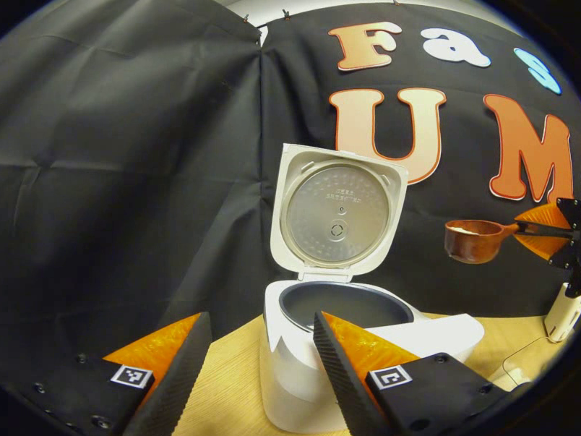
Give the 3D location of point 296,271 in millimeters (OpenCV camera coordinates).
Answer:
(13, 117, 437)

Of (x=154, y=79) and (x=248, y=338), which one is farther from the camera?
(x=154, y=79)

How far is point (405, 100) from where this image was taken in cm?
50.9

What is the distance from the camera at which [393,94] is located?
535 millimetres

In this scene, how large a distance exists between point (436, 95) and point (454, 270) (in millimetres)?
534

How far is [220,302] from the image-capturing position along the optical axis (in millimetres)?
701

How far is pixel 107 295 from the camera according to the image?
42.7 centimetres

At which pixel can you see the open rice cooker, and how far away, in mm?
[340, 310], 412 mm

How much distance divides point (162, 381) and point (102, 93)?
651 millimetres

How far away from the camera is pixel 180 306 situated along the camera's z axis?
1.986 feet

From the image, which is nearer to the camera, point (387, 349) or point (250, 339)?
point (387, 349)

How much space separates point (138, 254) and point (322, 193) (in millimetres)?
492

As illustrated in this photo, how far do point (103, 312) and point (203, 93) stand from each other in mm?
805

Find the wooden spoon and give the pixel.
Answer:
(475, 238)

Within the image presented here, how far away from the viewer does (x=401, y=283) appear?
587 mm

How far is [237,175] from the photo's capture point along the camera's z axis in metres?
0.752

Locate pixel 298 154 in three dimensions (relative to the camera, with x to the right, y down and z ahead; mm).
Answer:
(16, -121, 376)

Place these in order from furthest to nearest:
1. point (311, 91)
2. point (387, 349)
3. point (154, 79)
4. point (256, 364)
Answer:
point (311, 91), point (154, 79), point (256, 364), point (387, 349)

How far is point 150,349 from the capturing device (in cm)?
8.2
